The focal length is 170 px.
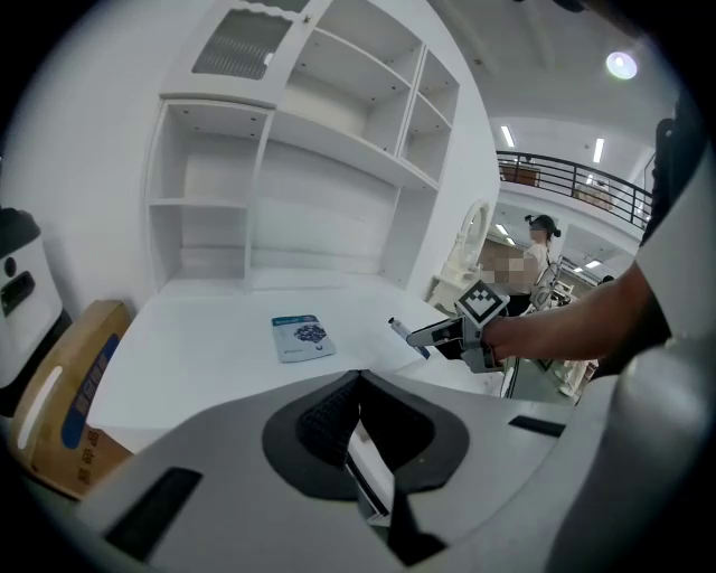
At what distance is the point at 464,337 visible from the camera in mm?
250

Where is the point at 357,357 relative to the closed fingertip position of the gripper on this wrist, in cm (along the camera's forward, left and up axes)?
(23.7, 0.7, -9.4)

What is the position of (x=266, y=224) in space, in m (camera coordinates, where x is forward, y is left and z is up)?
(0.600, 0.357, 0.254)

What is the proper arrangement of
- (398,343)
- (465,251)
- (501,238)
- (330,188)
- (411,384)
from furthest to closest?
1. (501,238)
2. (465,251)
3. (330,188)
4. (398,343)
5. (411,384)

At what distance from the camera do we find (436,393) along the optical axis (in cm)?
7.0

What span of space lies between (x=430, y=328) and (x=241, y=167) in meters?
0.76

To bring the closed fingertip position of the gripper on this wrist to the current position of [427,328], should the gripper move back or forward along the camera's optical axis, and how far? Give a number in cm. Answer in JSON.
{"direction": "forward", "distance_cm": 19.6}

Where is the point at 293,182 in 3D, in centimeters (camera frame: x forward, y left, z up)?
(58.1, 25.0, 41.7)

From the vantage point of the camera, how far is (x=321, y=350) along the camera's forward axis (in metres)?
0.34

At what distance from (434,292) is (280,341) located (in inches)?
57.42

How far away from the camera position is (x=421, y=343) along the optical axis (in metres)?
0.31

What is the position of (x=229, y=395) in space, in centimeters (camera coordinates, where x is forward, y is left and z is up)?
(19.3, 19.0, -16.1)

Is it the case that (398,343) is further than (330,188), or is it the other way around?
(330,188)

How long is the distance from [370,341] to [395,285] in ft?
1.71

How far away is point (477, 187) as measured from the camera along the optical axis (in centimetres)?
127.8

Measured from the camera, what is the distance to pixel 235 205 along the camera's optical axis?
337mm

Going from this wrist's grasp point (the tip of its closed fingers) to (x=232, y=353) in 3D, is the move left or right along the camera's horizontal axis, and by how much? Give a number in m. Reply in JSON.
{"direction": "left", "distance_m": 0.240}

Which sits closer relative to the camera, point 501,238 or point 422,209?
point 422,209

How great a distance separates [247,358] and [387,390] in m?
0.29

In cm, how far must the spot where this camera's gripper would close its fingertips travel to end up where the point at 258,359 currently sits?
25.9

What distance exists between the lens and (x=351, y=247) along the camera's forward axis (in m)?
0.86

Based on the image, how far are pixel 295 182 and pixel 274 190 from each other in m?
0.09

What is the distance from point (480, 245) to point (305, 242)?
6.770ft

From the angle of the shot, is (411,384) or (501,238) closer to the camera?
(411,384)

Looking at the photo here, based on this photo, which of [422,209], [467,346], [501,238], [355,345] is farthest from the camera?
[501,238]

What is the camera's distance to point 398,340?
17.25 inches

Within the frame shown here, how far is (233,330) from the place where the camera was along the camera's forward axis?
0.31 metres
